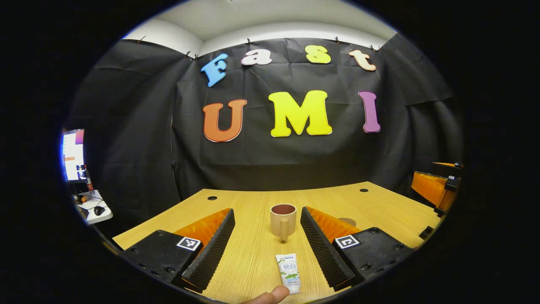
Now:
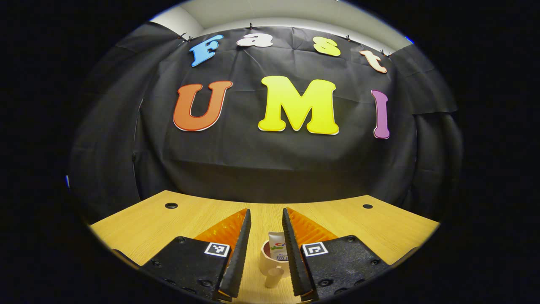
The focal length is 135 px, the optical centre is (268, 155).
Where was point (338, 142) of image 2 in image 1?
[332, 139]
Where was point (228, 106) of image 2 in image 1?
[246, 120]
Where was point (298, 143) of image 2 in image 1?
[301, 144]
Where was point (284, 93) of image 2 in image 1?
[287, 106]
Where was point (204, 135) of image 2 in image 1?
[231, 144]
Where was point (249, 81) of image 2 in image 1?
[259, 98]
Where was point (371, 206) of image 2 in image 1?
[367, 190]
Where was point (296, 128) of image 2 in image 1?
[299, 132]
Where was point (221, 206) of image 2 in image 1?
[249, 196]
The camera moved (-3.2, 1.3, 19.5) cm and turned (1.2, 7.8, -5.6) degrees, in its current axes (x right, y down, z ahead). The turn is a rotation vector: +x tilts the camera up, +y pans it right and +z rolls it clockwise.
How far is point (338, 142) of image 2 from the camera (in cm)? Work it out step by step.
Same point in image 1: (332, 139)
Lens distortion: too large to triangulate
Depth ≈ 51.0 cm
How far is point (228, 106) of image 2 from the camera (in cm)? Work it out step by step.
Same point in image 1: (246, 120)
Lens distortion: too large to triangulate
Depth ≈ 50.9 cm
